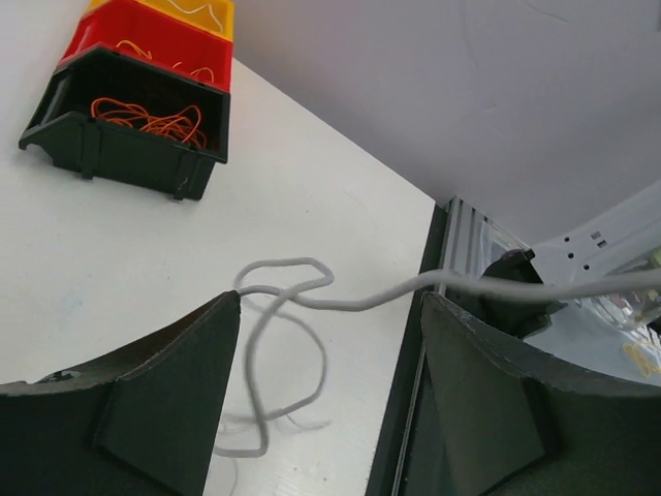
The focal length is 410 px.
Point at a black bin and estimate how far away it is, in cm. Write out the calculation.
Pixel: (93, 147)
Edge pixels: (44, 94), (226, 161)
Apparent span = √((226 − 44)² + (161 − 94)²) = 194 px
Physical span ≈ 19.5 cm
Distance from the camera = focal length × physical span / apparent span = 410 × 19.5 / 194 = 41.2 cm
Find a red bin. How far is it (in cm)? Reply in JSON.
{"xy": [125, 26], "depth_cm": 50.0}
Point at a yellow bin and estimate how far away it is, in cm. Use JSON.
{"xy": [212, 16], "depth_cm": 59.5}
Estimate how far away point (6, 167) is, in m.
0.372
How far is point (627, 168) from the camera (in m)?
0.642
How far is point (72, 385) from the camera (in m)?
0.066
